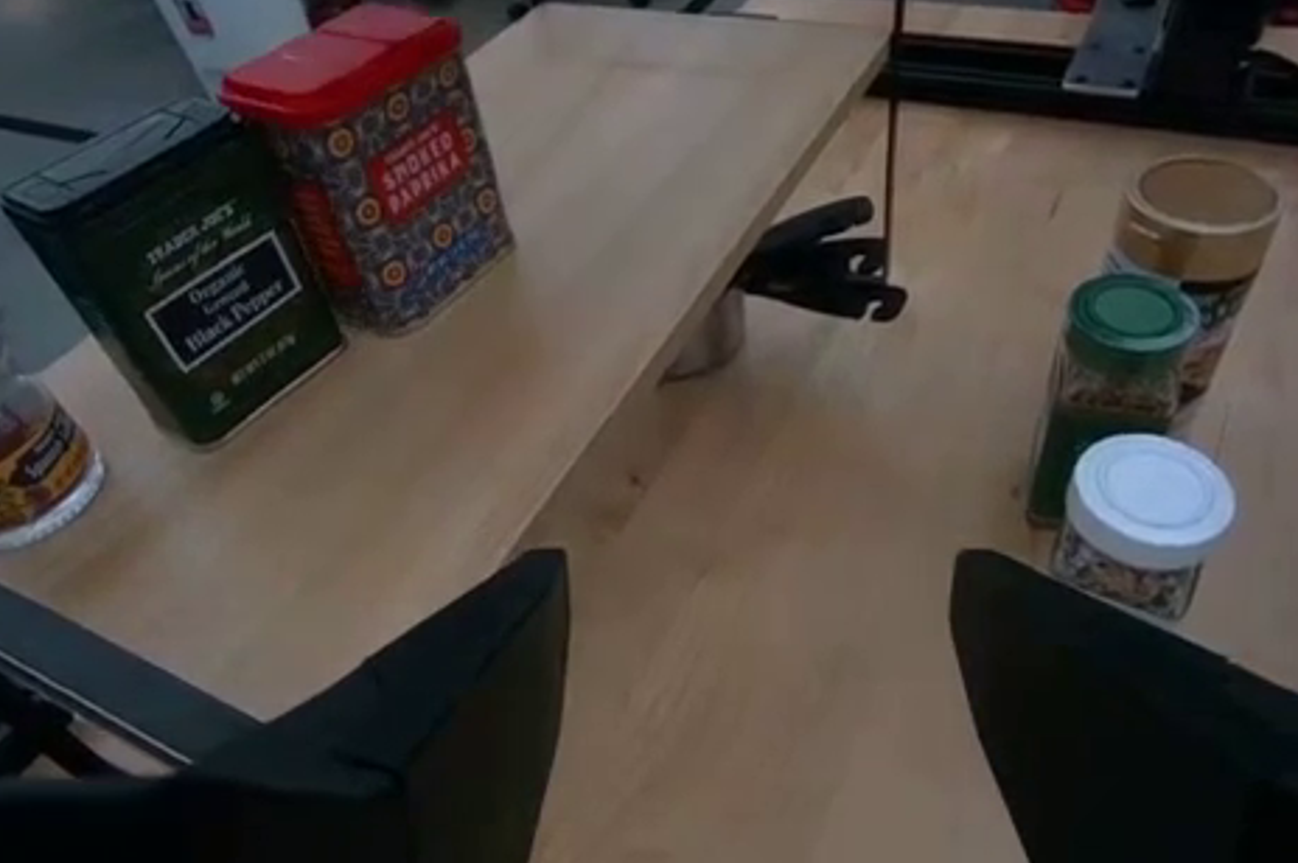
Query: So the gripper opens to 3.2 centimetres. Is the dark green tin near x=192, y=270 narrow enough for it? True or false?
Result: false
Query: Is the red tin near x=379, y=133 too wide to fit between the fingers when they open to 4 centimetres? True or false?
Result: true
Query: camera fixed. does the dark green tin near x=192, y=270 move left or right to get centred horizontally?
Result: right
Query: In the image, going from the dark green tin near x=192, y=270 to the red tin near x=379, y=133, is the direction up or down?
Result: up
